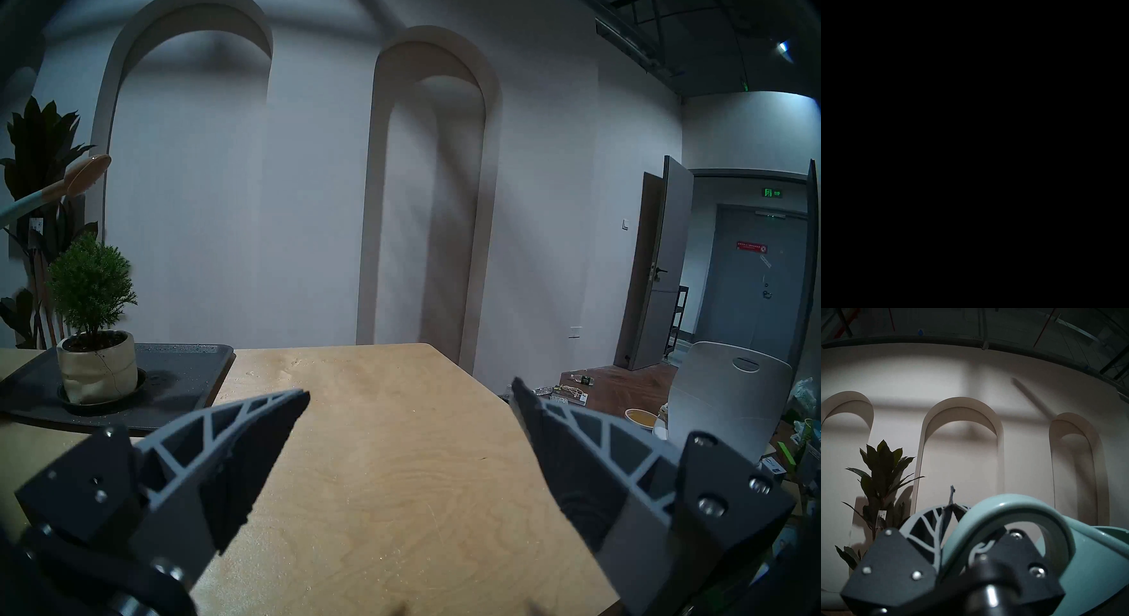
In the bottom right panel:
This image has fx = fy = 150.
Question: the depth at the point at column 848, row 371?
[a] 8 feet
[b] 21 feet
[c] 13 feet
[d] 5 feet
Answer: [d] 5 feet

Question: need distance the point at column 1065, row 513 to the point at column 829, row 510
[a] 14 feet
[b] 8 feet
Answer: [b] 8 feet

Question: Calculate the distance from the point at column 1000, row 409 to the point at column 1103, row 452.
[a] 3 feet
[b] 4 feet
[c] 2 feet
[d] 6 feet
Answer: [b] 4 feet

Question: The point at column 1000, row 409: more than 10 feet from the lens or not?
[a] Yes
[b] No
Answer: [b] No

